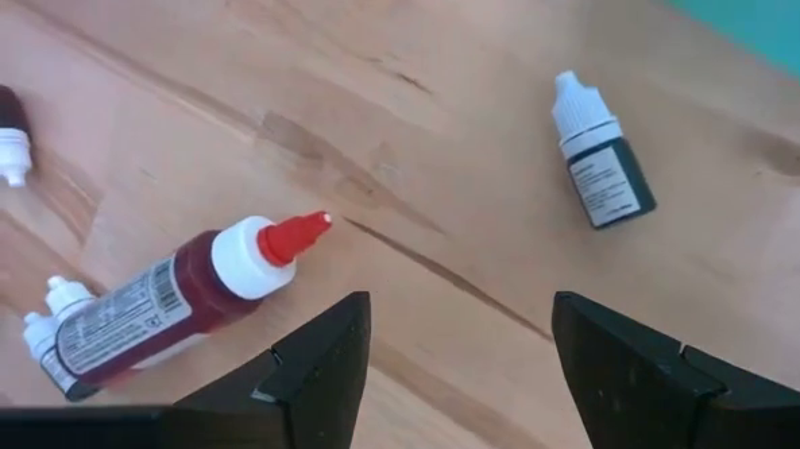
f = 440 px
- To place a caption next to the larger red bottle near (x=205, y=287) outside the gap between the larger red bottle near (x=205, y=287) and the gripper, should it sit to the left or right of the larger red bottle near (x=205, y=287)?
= left
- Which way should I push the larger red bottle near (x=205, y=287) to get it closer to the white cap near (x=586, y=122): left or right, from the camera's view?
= right
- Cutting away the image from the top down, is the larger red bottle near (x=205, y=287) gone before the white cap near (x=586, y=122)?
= no
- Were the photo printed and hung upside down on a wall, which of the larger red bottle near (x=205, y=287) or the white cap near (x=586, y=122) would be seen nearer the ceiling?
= the larger red bottle
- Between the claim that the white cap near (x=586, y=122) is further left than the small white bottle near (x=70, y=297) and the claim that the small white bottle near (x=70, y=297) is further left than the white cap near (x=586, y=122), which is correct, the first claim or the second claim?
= the second claim
